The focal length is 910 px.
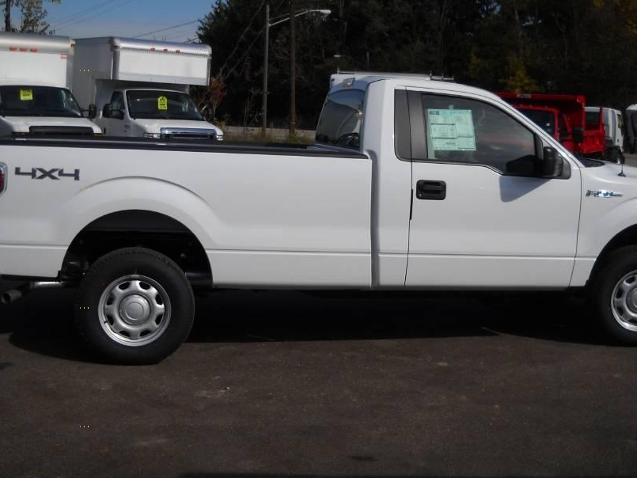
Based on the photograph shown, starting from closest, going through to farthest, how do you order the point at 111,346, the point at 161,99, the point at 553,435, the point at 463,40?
the point at 553,435 → the point at 111,346 → the point at 161,99 → the point at 463,40

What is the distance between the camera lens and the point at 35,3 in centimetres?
3718

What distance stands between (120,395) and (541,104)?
550 inches

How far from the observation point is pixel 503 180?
6709 millimetres

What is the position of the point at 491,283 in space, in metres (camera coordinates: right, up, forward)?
(1.28, -0.33, 6.78)

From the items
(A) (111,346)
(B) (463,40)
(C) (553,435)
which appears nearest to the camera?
(C) (553,435)

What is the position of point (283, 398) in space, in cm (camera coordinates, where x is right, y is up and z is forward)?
(-22, -101, 583)

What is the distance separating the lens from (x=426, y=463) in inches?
189

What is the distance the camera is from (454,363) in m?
6.73

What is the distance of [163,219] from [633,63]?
1733 inches

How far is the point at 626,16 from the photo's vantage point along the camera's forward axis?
173ft

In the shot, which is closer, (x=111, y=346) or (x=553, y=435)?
(x=553, y=435)

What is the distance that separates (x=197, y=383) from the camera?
6113 millimetres

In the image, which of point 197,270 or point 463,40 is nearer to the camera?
point 197,270

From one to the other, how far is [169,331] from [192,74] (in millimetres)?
14922

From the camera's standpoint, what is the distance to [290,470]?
183 inches

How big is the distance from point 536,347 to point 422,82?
2282 millimetres

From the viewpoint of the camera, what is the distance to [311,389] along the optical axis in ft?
19.8

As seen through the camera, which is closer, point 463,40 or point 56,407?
point 56,407

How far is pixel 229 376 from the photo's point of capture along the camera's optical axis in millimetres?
6290

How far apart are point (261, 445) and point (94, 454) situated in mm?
881

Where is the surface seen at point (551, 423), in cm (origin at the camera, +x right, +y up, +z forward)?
(138, -110, 544)

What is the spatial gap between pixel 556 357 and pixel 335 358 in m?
1.69
